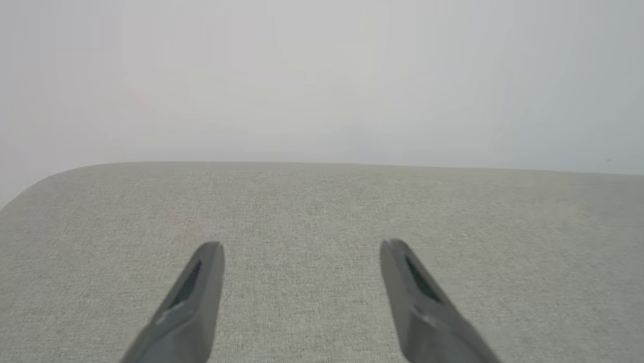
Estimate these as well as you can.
distance from camera to the surface at [58, 157], in mm? No need to be exact.
Answer: 588
camera to the surface at [254, 308] distance pls
Give it in mm. No need to be exact.
Answer: 266
For this photo, is the surface at [378, 56] or the surface at [431, 244] closer to the camera?
Answer: surface at [431, 244]
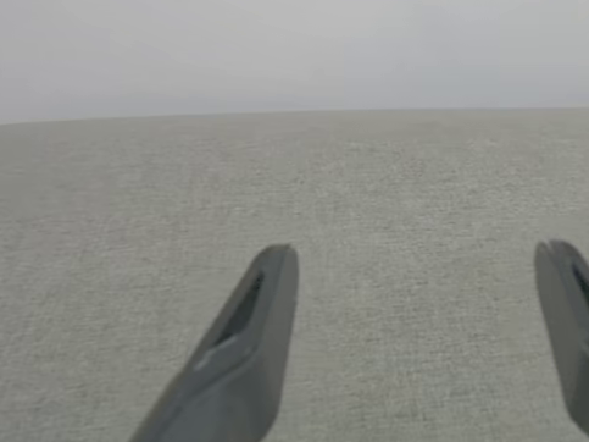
distance from camera to the surface at [9, 332], in mm? No need to be exact.
Answer: 271
camera to the surface at [387, 420] distance pls
Give it in mm. No need to be exact.
Answer: 211
For this photo, is the surface at [324, 347] or the surface at [371, 143] closer to the camera?
Answer: surface at [324, 347]
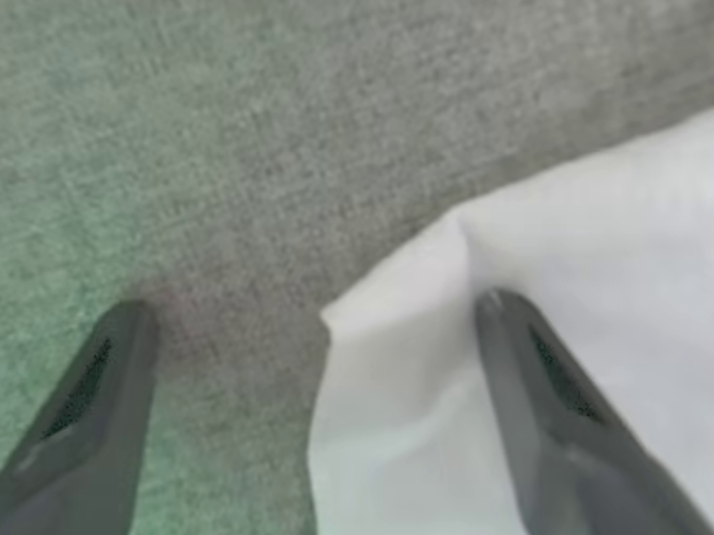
distance from camera to the surface at [5, 144], in mm? No need to be exact.
Answer: 104
camera to the surface at [252, 190] distance pls
Give it in mm. No need to be exact.
Answer: 106
